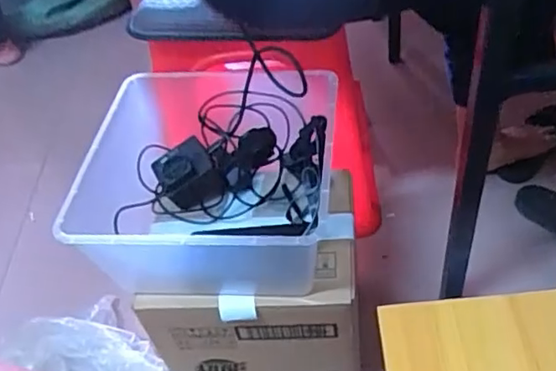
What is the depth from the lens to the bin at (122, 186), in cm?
78.3
